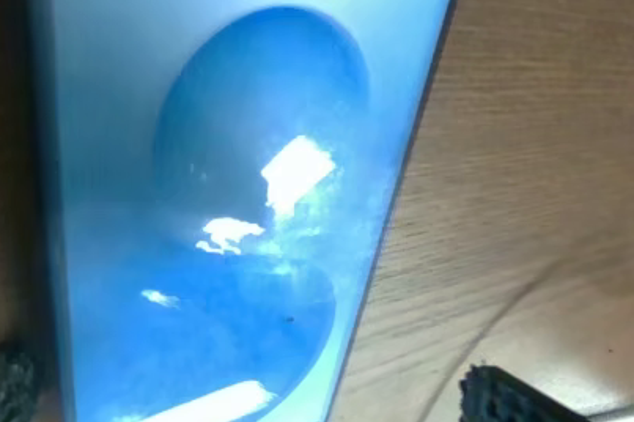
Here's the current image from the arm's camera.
### How far sideways must you move the gripper to be aligned with the phone at column 225, row 194? In millimetres, please. Roughly is fine. Leave out the unit. Positive means right.
-5

### How far does the camera sit from the phone at column 225, row 194? In millimetres, please. Roughly is fine. Leave out the unit.
91

### Does pointing the jaws straight at the phone at column 225, row 194 require an upward or a downward shift in the gripper camera image?
up

